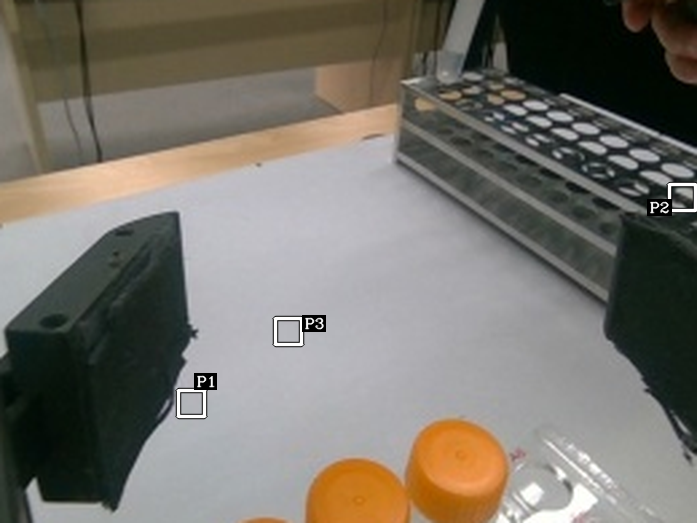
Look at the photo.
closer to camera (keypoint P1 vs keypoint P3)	Keypoint P1
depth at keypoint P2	33.2cm
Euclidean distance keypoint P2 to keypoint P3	23.7cm
